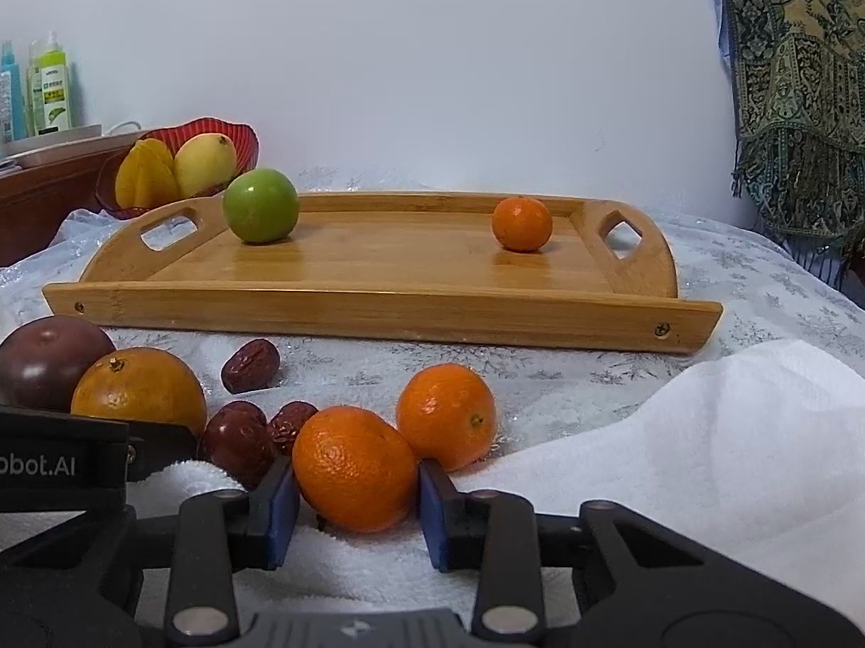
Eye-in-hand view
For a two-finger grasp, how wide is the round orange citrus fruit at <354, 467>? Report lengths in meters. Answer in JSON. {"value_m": 0.036}
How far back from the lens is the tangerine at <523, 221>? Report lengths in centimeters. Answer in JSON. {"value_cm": 33.7}
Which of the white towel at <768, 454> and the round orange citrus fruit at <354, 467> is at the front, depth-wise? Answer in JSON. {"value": "round orange citrus fruit"}
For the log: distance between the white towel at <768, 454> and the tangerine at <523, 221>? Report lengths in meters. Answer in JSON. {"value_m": 0.226}
